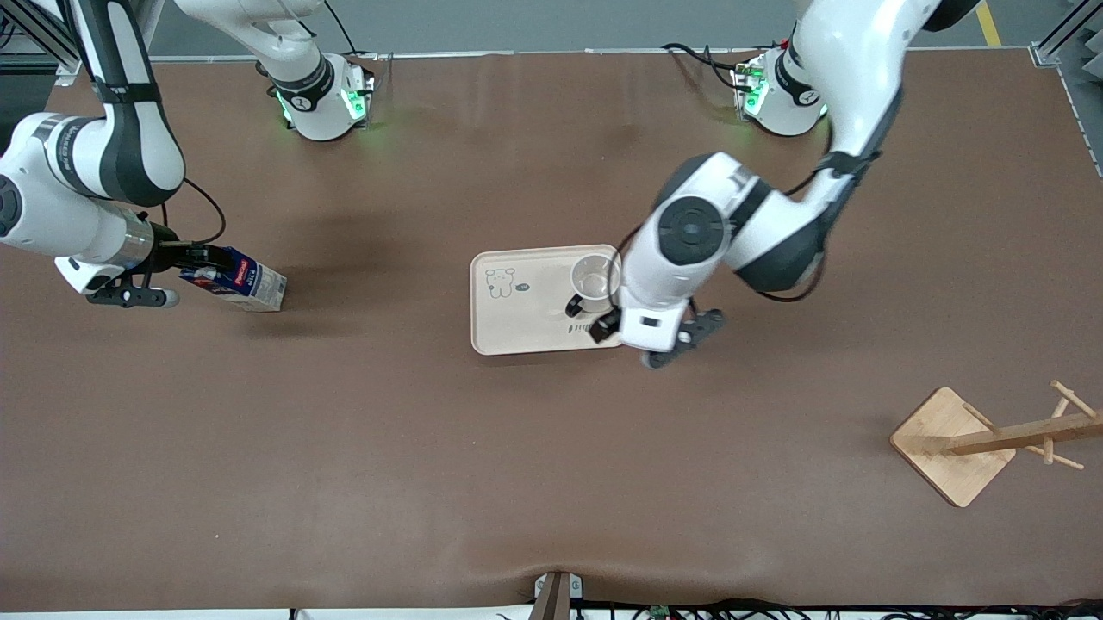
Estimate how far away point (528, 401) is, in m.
1.07
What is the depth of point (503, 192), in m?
1.23
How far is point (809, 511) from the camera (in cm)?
98.9
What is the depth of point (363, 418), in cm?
106.0
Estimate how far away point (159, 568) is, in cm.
97.9
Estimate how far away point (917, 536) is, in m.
0.97
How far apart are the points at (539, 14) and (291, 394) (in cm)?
204.4
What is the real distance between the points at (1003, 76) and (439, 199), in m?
1.33
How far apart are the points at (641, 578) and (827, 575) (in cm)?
31.4
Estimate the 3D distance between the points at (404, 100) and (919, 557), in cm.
136.5
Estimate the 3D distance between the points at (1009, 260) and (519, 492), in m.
1.08
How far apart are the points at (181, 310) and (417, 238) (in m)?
0.49
